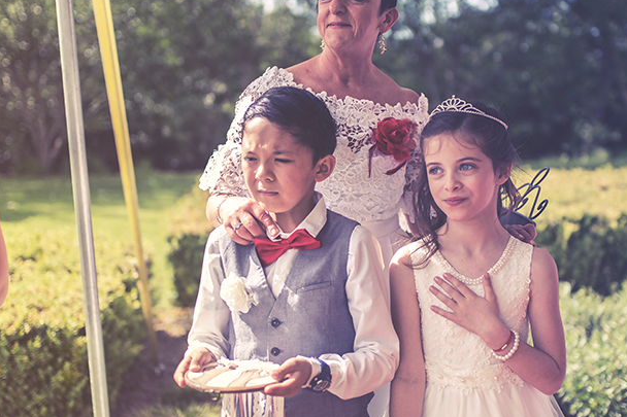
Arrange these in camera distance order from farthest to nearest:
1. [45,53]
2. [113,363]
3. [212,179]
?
[45,53]
[113,363]
[212,179]

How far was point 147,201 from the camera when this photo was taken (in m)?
13.6

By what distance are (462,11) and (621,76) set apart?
195 inches

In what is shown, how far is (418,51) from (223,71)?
17.0 feet

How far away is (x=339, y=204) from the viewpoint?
2.73 meters

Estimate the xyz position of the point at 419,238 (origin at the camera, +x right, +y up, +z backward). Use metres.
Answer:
(0.35, -0.10, -2.24)

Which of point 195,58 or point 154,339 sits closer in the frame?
point 154,339

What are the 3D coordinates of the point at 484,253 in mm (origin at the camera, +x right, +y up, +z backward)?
(546, -145, -2126)

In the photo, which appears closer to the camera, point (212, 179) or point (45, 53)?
point (212, 179)

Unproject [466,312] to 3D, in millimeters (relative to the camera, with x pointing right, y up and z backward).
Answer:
(464, -316, -2020)

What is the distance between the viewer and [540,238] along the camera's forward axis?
605 centimetres

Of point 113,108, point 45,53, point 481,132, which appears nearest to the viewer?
point 481,132

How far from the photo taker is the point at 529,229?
2214 millimetres

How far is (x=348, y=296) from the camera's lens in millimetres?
1993

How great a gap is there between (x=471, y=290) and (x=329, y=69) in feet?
3.78

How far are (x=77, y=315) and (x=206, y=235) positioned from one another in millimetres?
2207

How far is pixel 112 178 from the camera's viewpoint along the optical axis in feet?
54.7

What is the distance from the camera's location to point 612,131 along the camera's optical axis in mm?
18442

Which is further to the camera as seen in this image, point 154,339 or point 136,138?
point 136,138

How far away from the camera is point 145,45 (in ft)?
59.2

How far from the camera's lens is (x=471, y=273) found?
2.11 m

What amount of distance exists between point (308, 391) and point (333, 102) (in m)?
1.16

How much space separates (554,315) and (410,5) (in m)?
16.6
